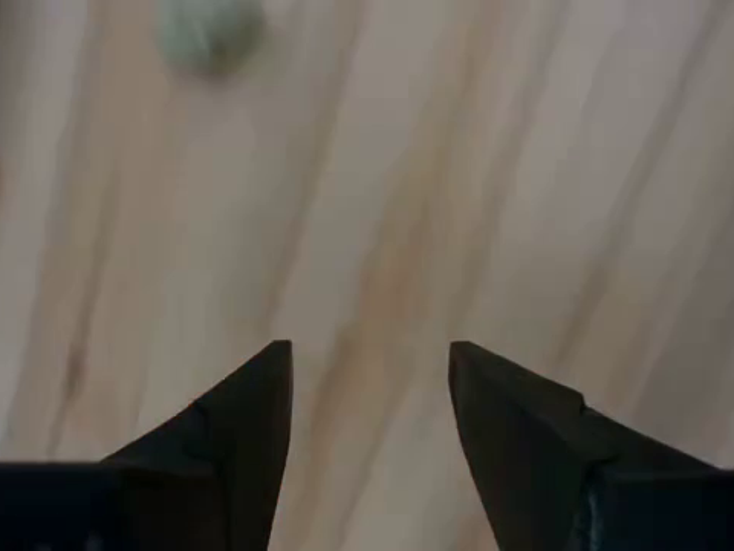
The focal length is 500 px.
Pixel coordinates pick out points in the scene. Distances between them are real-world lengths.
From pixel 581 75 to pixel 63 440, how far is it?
215 millimetres

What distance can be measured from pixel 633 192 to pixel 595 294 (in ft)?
0.101

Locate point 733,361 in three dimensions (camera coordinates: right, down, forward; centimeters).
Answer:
(10.4, 2.5, 14.5)

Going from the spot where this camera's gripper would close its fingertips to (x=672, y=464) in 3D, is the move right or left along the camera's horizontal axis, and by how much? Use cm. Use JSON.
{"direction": "right", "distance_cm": 3.2}

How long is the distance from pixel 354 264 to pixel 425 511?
84 mm

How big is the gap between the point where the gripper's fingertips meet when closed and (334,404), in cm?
6.0

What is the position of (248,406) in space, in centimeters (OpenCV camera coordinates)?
(-1.7, 1.9, 7.1)

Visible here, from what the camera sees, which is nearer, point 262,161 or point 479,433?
point 479,433

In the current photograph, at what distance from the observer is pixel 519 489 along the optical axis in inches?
3.05

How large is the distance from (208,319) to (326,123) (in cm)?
7.6

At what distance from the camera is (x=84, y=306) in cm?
17.2

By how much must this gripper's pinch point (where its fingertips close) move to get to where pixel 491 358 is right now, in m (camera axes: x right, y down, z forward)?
(0.020, -0.004, -0.014)

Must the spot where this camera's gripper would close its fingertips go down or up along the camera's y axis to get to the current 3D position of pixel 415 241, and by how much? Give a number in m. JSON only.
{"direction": "up", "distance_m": 0.031}

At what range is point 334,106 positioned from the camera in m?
0.154

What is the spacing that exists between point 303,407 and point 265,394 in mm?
92

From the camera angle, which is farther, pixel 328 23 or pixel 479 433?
pixel 328 23

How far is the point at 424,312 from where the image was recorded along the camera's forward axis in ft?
0.512

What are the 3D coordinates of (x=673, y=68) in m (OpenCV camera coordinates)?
(0.084, -0.057, 0.140)

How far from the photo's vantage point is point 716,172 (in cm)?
14.1

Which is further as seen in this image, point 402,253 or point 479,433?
point 402,253

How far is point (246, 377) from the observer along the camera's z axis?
0.271 feet

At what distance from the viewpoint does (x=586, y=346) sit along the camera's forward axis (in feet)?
0.493

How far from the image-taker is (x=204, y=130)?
0.160 metres

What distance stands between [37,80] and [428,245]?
0.148 metres

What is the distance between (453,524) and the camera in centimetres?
16.1
